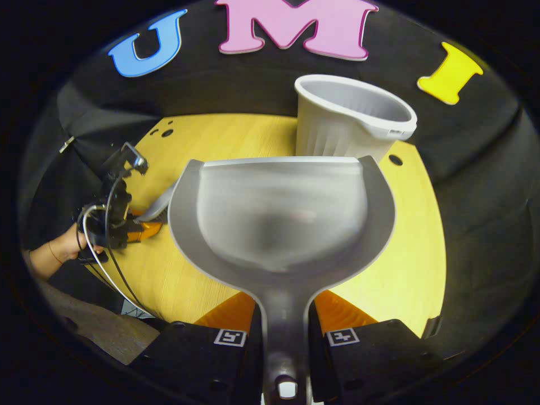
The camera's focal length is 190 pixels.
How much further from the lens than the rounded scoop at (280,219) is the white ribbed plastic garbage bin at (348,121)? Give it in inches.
Approximately 1.4 inches.
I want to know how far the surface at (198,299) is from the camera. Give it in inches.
Approximately 11.7 inches.
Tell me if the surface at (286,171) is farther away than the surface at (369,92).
No.
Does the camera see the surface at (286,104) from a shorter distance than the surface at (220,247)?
No.
